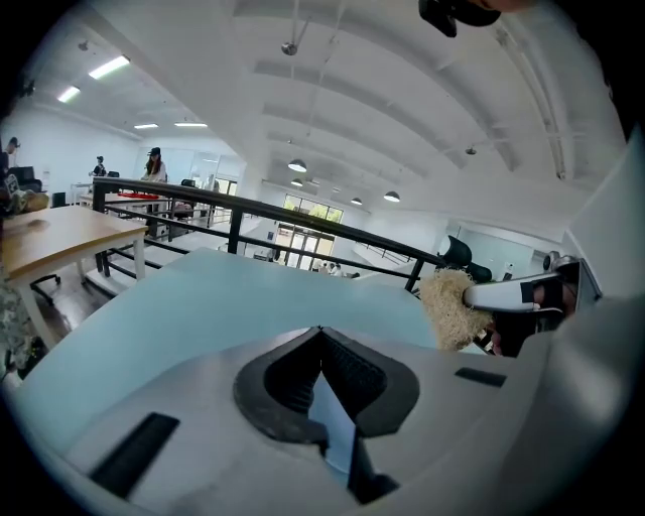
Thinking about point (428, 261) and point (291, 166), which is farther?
point (291, 166)

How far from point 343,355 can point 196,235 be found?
379.0cm

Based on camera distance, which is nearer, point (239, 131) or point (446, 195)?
point (239, 131)

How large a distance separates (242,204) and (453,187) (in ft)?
19.776

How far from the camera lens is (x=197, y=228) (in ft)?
2.673

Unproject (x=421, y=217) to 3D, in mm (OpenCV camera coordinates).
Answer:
(3746, -1327, 4927)

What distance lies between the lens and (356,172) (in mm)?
5686

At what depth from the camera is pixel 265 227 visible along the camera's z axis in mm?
6376

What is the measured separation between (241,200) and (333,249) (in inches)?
242.39

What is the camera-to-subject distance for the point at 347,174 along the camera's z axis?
5.948 meters

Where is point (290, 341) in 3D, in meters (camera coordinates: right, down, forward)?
(-0.018, 0.055, 0.085)

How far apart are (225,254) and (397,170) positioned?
593.9 cm

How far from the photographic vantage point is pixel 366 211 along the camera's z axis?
7.048m

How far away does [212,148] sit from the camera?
3.580 metres

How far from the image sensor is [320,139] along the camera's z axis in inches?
165.10

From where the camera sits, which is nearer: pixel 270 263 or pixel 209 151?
pixel 270 263

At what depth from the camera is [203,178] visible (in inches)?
157.47

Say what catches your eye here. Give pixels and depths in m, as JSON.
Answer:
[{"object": "sponge", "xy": [448, 307], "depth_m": 0.140}]
